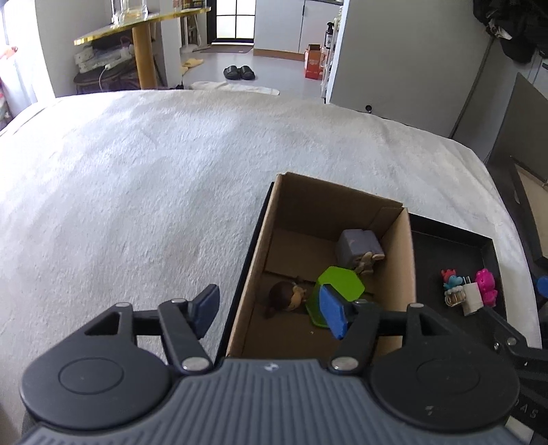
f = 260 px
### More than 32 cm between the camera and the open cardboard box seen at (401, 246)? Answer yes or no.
no

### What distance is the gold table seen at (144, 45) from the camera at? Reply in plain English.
Approximately 69.7 cm.

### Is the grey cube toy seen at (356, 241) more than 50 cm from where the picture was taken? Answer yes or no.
no

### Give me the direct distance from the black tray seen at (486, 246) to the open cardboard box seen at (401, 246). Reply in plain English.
Approximately 25.9 cm.

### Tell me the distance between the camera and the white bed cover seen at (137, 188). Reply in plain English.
38.1 cm from the camera.

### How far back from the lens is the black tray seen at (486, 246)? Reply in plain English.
32.7 cm, roughly.

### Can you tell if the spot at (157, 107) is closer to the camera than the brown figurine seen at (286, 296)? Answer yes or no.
no

